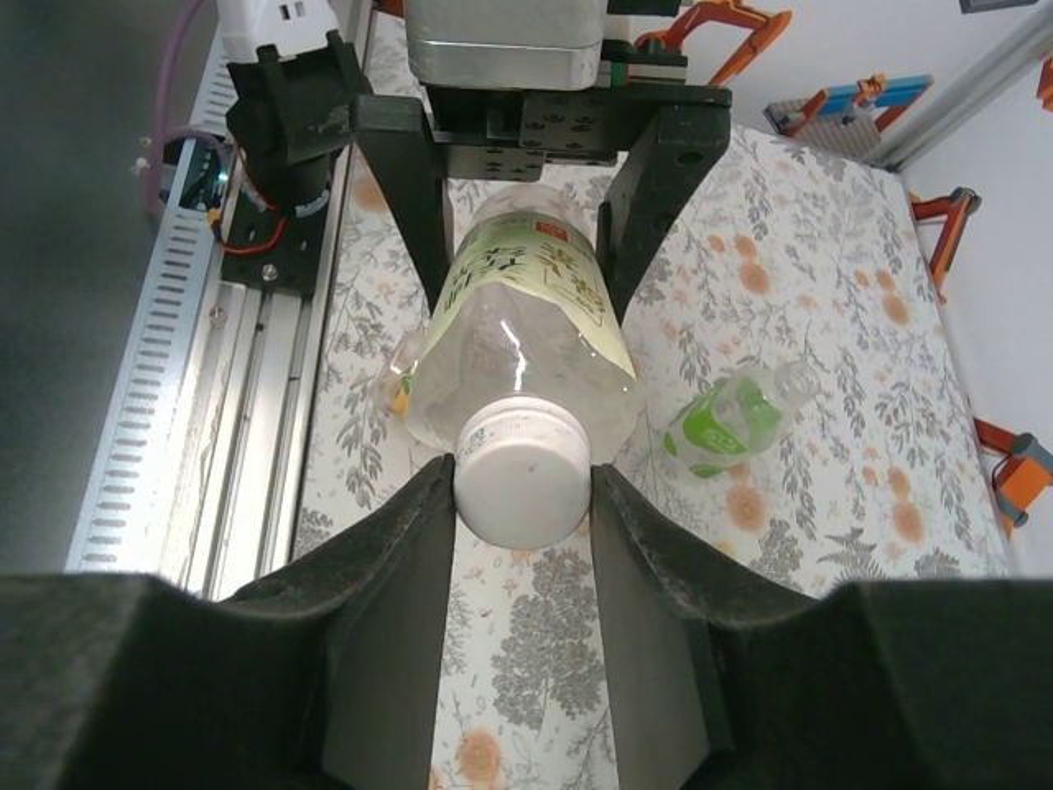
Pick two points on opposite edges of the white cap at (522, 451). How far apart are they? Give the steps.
True size ≈ 3.5 cm
Edges: (522, 397), (522, 548)
Size in the image = 548 − 397 = 151 px
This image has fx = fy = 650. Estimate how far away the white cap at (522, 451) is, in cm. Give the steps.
Distance from the camera = focal length × true size ÷ size in the image = 650 × 3.5 ÷ 151 = 15.1 cm
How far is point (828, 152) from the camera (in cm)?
84.2
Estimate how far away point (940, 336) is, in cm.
77.5
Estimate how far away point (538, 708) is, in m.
0.459
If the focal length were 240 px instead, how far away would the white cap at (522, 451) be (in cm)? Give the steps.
Distance from the camera = focal length × true size ÷ size in the image = 240 × 3.5 ÷ 151 = 5.6 cm
